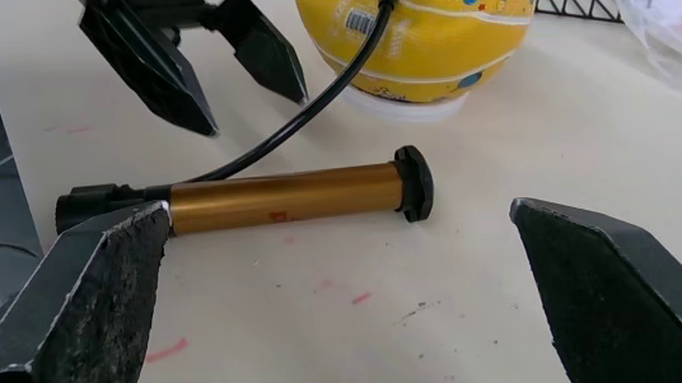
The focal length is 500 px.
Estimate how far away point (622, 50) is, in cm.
49.3
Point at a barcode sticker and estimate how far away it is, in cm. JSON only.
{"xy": [360, 22], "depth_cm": 32.8}
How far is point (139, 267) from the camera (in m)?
0.09
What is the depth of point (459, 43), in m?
0.31
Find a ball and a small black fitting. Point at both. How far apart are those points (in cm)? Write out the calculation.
Ball: at (462, 17), depth ≈ 30.8 cm
Small black fitting: at (411, 166), depth ≈ 29.0 cm
Difference across the image ≈ 10.0 cm
Depth difference = 30.8 - 29.0 = 1.8 cm
Distance = √(difference across the image² + depth difference²) = √(10.0² + 1.8²) = 10.2 cm
